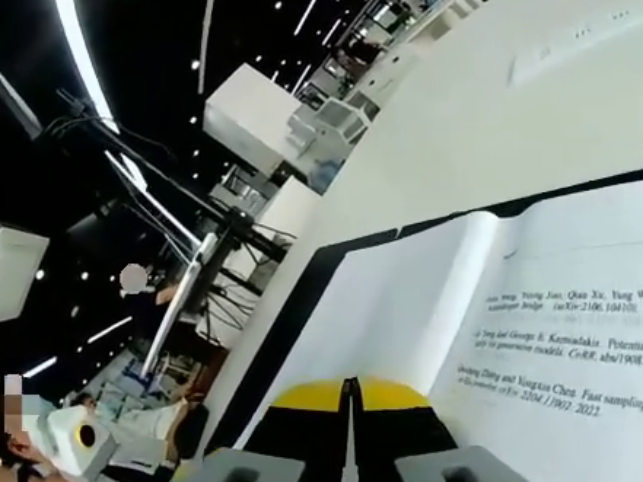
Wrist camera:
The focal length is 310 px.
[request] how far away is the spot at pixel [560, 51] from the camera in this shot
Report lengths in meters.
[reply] From the viewpoint of this photo, the spot at pixel [560, 51] is 0.149 m away.
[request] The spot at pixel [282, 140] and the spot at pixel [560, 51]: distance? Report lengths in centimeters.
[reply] From the spot at pixel [282, 140] to the spot at pixel [560, 51] it is 429.8 cm.
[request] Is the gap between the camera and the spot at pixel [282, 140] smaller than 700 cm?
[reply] Yes
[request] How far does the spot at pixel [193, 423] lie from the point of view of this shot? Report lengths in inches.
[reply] The spot at pixel [193, 423] is at a depth of 15.3 in.
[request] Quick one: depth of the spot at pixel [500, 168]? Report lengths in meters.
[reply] In this image, the depth of the spot at pixel [500, 168] is roughly 0.154 m.
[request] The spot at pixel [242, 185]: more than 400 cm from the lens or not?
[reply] Yes
